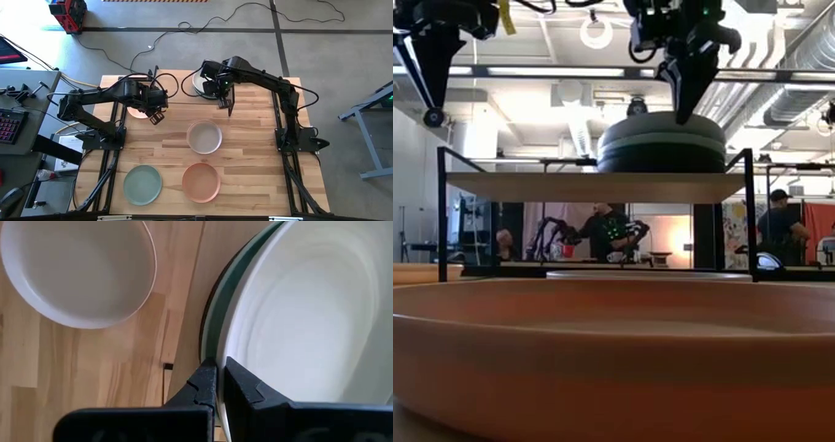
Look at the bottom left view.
Query: Which is farther away in this picture, the spot at (31, 278) or the pale whitish plate at (306, 319)?
A. the pale whitish plate at (306, 319)
B. the spot at (31, 278)
Result: B.
Query: Which is farther away in this picture, the spot at (21, 250) or the spot at (360, 343)?
A. the spot at (360, 343)
B. the spot at (21, 250)
Result: B.
Query: Which is farther away in this picture, the spot at (337, 291) or the spot at (198, 376)?
A. the spot at (198, 376)
B. the spot at (337, 291)
Result: B.
Query: Which is farther away in this picture, the spot at (48, 362) or the spot at (334, 358)?
A. the spot at (48, 362)
B. the spot at (334, 358)
Result: A.
Query: Can you measure the spot at (337, 291) to the spot at (31, 278)?
A. 14 inches
B. 8 inches
Result: A.
